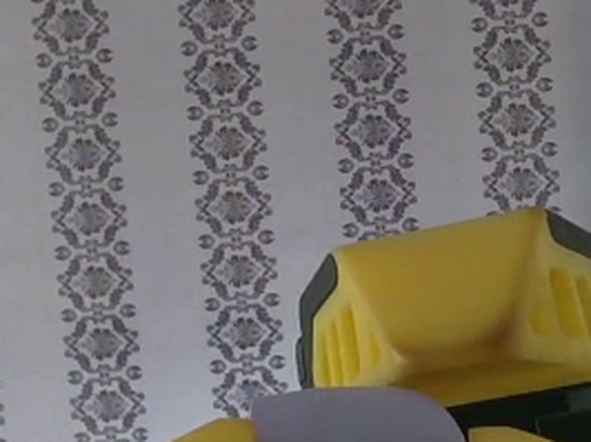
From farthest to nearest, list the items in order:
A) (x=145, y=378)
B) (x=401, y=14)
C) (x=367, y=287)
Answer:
(x=145, y=378), (x=401, y=14), (x=367, y=287)

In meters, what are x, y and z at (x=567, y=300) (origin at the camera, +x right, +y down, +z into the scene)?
(0.042, 0.012, 0.135)

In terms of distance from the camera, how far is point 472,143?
800 millimetres

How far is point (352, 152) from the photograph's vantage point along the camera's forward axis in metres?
0.808

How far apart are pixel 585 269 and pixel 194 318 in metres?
0.706

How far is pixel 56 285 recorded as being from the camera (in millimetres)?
835

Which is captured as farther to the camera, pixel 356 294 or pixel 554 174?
pixel 554 174

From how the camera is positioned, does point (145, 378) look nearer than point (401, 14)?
No

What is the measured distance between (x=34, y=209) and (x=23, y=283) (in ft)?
0.229

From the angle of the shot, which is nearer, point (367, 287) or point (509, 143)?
point (367, 287)

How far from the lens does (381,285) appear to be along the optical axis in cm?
12.6

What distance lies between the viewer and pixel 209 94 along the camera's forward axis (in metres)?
0.806

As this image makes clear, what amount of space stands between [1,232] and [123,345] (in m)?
0.155

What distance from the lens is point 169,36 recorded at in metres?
0.800

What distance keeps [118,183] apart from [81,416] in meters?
0.224

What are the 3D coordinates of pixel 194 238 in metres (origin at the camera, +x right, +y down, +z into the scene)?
(-0.093, 0.015, 0.825)

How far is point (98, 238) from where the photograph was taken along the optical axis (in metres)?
0.827

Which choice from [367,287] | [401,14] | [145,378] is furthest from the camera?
[145,378]

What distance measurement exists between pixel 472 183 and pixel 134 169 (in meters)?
0.313

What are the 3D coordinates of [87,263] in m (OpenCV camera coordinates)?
(-0.192, 0.038, 0.831)

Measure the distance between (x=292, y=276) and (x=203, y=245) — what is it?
3.45 inches

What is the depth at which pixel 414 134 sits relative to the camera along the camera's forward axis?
0.802 m

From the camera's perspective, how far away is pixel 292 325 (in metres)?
0.832
